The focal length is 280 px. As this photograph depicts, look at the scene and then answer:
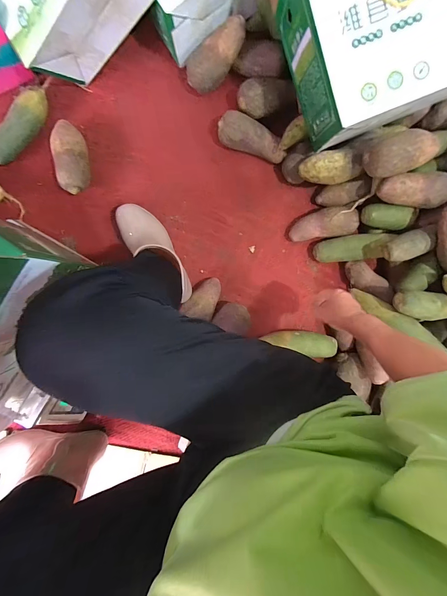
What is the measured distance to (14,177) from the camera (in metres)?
0.611

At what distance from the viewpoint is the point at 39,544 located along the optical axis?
1.365 feet

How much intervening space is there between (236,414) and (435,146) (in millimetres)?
611

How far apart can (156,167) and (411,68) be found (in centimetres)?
51.1

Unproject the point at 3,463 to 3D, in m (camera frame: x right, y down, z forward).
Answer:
(-0.505, 0.381, 0.633)

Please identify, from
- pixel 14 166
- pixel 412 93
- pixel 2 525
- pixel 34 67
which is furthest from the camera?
pixel 14 166

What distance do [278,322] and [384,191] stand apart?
37.3 centimetres

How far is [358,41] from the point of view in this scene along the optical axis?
433 millimetres

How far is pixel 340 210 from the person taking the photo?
2.130 feet

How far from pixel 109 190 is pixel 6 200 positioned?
205 mm

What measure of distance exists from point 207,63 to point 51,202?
451mm

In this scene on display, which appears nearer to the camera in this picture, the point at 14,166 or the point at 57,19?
the point at 57,19

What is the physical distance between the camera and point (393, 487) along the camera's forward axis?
162 millimetres

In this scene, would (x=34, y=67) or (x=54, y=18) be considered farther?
(x=34, y=67)

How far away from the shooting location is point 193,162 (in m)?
0.669

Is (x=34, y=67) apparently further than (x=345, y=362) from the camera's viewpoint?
No

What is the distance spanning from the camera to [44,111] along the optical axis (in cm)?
56.5

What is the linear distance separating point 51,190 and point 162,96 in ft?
1.096

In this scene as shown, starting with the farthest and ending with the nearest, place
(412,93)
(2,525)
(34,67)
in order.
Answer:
(34,67)
(412,93)
(2,525)

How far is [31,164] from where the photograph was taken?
60.4 centimetres

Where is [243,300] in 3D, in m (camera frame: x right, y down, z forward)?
(0.050, 0.008, 0.698)

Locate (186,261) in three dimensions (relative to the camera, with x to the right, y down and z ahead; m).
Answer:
(-0.089, -0.089, 0.664)

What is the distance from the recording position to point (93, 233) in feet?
2.074
